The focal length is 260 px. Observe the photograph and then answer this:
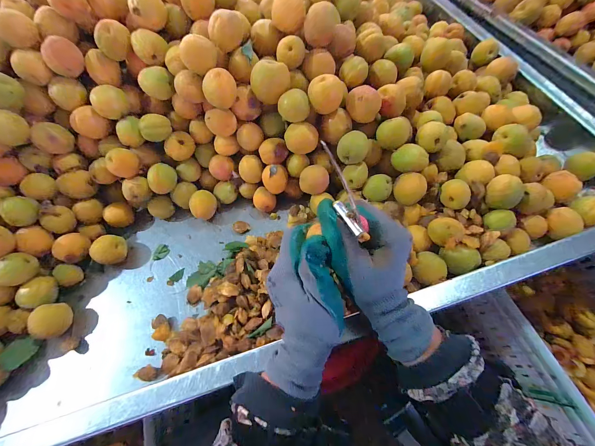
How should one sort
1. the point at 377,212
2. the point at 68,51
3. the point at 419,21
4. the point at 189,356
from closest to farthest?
the point at 377,212 < the point at 189,356 < the point at 68,51 < the point at 419,21

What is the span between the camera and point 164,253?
405 millimetres

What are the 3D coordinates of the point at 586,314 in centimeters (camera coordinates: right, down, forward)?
(60.2, 19.1, 53.9)

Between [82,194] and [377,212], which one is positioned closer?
[377,212]

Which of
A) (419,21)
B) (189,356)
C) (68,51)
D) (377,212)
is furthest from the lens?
(419,21)

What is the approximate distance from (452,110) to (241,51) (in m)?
0.334

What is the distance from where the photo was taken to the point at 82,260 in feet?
1.274

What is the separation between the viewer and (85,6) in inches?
13.83

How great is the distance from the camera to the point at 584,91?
42.7 centimetres

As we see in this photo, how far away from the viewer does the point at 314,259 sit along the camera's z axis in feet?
0.706

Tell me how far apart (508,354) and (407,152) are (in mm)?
476

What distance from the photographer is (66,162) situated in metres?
0.385

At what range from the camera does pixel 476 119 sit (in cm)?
39.0

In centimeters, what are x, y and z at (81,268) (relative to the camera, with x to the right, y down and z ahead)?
(-32.3, 6.8, 38.8)

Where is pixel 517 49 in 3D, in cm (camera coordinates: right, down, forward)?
(41.7, -32.9, 49.0)

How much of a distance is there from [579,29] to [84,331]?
1.002 m

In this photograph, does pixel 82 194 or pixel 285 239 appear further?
pixel 82 194

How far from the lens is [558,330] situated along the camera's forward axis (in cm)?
53.1

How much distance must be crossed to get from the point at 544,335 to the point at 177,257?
72.0cm

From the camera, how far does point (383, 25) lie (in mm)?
444

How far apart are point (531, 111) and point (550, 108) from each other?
100 millimetres
